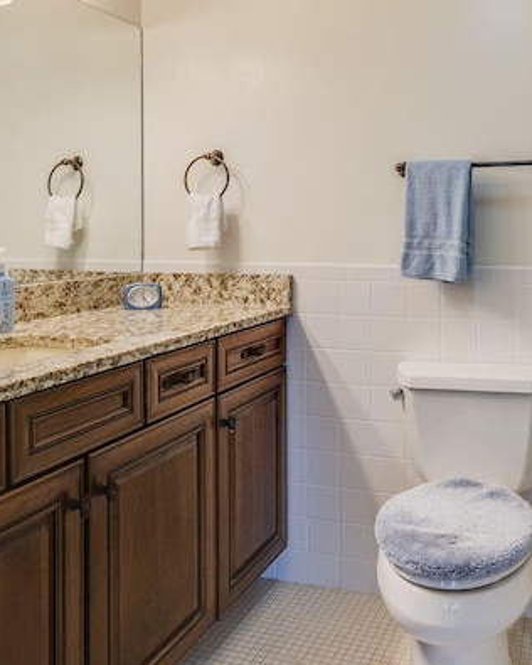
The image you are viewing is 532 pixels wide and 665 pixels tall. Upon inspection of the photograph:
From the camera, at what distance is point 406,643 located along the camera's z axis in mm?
2030

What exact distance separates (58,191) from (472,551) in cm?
164

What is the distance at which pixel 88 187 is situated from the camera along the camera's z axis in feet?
7.65

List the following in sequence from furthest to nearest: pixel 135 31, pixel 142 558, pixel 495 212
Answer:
pixel 135 31
pixel 495 212
pixel 142 558

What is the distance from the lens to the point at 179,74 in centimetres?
237

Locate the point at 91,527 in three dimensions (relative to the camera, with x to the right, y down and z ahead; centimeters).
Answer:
(-34, 38, 152)

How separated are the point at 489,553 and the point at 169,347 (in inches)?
33.7

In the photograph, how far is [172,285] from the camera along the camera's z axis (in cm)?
247

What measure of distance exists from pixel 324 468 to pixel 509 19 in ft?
5.09

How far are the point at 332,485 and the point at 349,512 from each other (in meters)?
0.10

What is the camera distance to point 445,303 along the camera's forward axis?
207 centimetres

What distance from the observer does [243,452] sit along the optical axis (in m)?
2.09

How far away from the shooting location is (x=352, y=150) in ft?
7.00

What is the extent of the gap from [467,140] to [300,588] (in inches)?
61.1

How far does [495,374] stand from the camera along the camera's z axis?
6.20 feet

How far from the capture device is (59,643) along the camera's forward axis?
1.46 m

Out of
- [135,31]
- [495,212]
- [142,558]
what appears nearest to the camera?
[142,558]

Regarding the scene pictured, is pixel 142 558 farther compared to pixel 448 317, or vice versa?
pixel 448 317

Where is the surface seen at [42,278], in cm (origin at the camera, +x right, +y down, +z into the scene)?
(-68, -18, 225)

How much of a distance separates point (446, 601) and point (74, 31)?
6.49ft

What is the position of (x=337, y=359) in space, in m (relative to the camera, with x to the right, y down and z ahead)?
(0.24, 0.08, 2.25)

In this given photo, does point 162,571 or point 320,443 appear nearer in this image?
point 162,571
